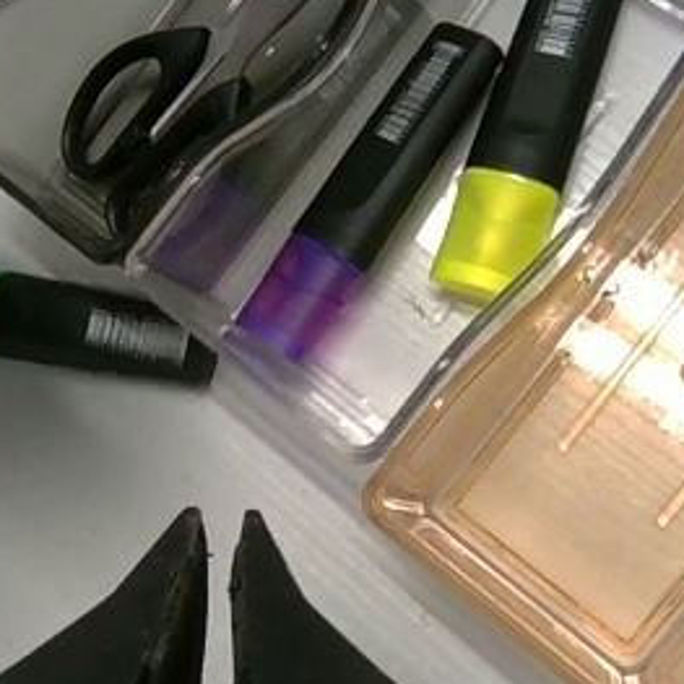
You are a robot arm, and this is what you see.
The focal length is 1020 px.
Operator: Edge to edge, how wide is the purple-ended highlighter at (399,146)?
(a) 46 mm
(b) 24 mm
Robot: b
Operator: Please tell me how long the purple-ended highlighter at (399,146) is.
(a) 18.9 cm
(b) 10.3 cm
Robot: b
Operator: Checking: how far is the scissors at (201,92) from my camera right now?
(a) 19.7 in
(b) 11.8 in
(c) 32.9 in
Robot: b
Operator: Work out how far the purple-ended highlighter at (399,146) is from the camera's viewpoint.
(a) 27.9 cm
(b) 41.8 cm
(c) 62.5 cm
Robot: a
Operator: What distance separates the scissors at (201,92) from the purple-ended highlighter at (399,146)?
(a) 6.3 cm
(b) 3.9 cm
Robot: a
